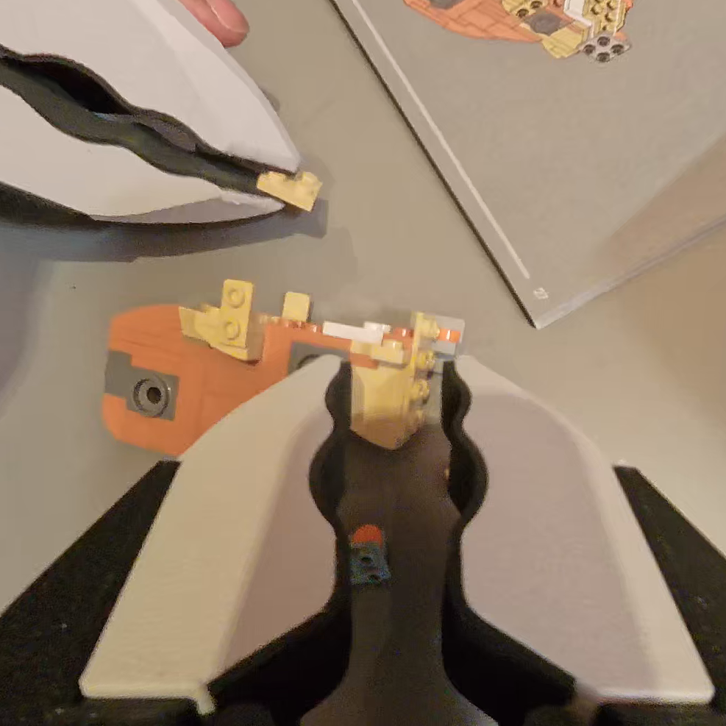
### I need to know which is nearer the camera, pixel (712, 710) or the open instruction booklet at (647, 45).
pixel (712, 710)

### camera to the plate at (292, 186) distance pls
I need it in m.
0.174

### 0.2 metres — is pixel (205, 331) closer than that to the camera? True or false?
True

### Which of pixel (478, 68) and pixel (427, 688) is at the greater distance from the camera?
pixel (478, 68)

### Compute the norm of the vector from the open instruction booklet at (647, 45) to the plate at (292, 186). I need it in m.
0.114

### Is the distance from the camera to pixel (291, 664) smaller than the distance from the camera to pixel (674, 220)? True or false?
True

